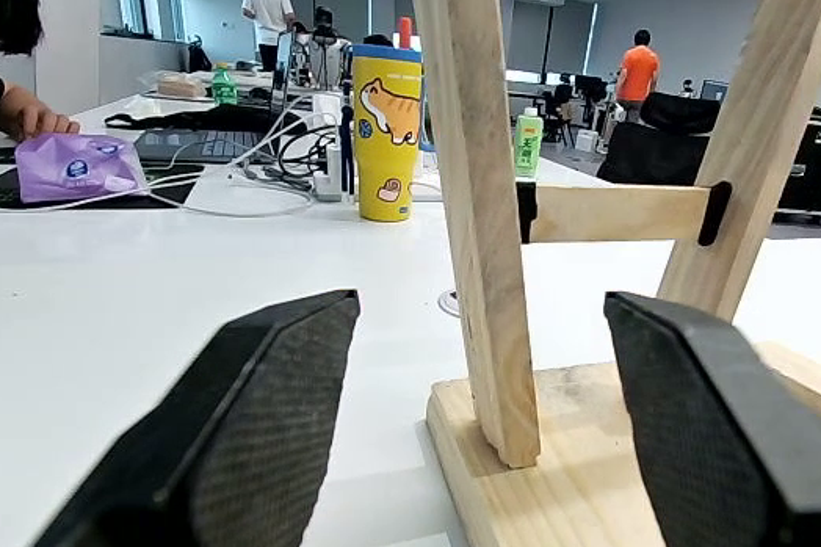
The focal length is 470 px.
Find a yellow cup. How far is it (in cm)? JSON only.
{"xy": [387, 72], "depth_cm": 55.7}
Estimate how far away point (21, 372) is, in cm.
26.9
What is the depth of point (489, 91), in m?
0.16
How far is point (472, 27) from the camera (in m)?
0.15
